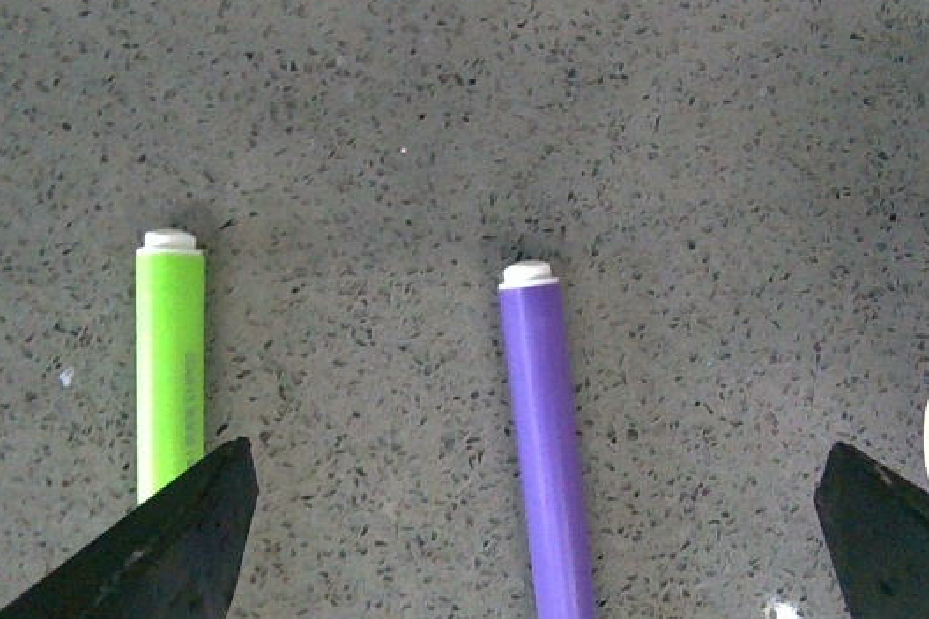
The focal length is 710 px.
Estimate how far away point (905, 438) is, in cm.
19.3
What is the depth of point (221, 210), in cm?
17.6
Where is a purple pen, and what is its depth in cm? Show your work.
Location: (536, 360)
Endpoints: (526, 502), (582, 496)
Apparent size = √((582 - 526)² + (502 - 496)²) = 56 px
Actual size ≈ 1.4 cm
Distance from the camera = focal length × actual size / apparent size = 710 × 1.4 / 56 = 17.7 cm
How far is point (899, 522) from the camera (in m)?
0.082
